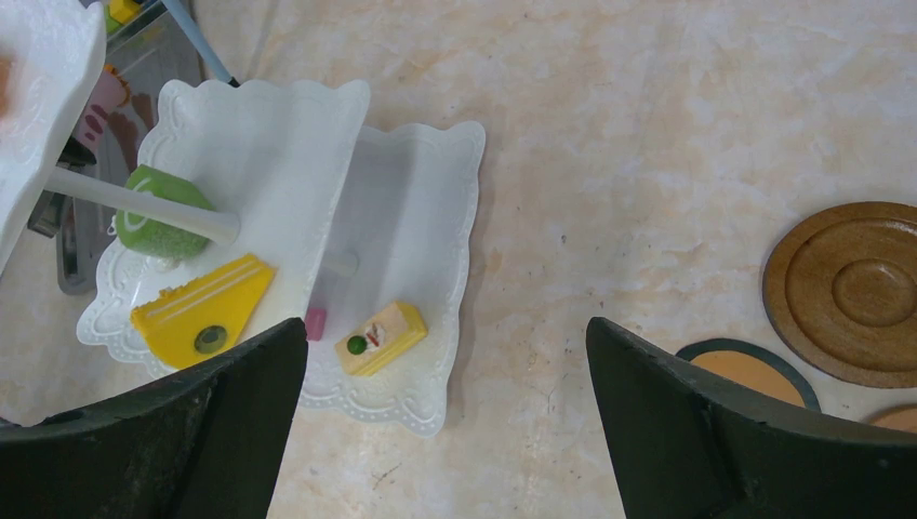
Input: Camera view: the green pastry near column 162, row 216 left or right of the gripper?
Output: The lateral correction needed for the green pastry near column 162, row 216 is to the left.
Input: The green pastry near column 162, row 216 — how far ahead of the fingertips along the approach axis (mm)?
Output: The along-axis distance from the fingertips to the green pastry near column 162, row 216 works out to 109mm.
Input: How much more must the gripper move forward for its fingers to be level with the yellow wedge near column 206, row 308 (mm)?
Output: The approach-axis offset between the TCP and the yellow wedge near column 206, row 308 is 67mm.
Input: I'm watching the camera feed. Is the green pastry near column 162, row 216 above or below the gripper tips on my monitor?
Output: In the picture, the green pastry near column 162, row 216 is above the gripper tips.
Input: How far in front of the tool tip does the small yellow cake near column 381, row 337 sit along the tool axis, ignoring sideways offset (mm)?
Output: The along-axis distance from the fingertips to the small yellow cake near column 381, row 337 works out to 101mm.
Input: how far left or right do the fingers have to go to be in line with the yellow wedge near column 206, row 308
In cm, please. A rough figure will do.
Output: The lateral move that lines the hand up with the yellow wedge near column 206, row 308 is 14cm left.
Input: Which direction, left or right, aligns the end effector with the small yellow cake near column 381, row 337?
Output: Relative to my fingers, the small yellow cake near column 381, row 337 is on my left.
